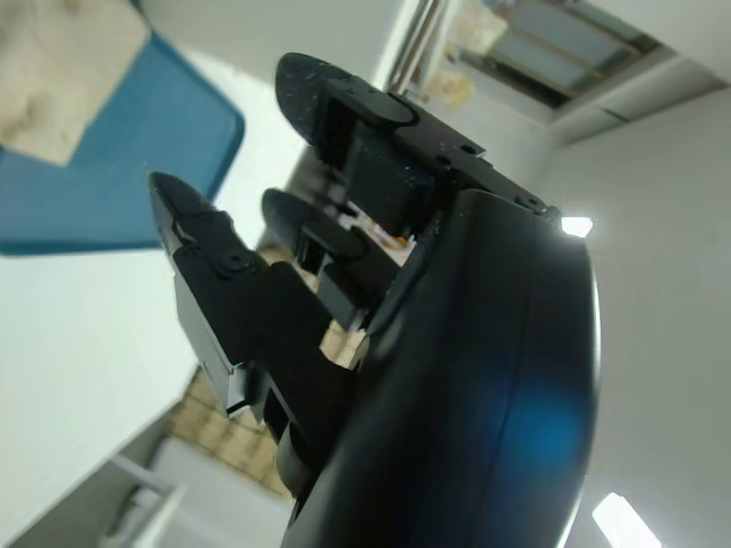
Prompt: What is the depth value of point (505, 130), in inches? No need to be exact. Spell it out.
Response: One hundred eighty-three inches.

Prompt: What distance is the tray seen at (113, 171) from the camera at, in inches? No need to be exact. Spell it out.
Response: Ten inches.

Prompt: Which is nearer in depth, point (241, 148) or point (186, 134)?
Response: Point (186, 134).

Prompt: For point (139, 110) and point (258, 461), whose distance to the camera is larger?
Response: Point (258, 461).

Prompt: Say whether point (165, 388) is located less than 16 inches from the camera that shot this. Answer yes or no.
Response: No.

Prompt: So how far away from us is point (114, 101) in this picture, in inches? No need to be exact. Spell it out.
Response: Nine inches.

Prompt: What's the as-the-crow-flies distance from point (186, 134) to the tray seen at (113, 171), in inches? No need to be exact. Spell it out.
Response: Three inches.

